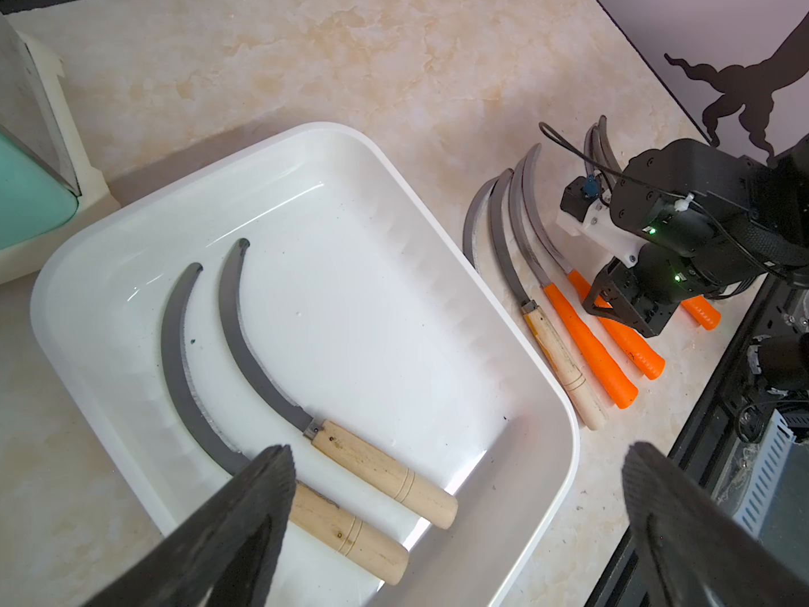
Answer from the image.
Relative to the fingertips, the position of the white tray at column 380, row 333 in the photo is higher.
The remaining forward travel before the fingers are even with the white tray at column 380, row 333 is 8.6 in.
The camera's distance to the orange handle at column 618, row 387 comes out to 15.9 in.
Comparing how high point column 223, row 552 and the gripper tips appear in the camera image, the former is lower.
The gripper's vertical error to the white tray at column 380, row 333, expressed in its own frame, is 5.3 in down.
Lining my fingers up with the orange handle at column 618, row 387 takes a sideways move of 6.9 in right.
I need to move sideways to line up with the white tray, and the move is 2.7 in left.
